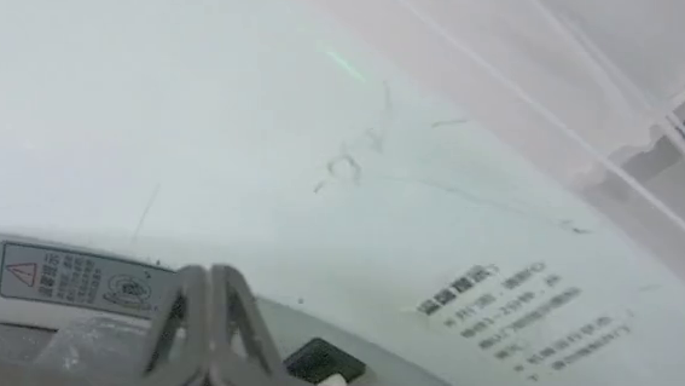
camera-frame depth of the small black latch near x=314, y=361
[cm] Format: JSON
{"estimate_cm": 15.6}
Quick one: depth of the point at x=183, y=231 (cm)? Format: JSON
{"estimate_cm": 13.5}
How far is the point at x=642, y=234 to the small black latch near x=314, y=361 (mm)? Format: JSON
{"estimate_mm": 78}
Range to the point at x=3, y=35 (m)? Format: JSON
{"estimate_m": 0.105}
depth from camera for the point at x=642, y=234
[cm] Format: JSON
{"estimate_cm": 14.2}
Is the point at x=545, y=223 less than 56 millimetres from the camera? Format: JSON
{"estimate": false}
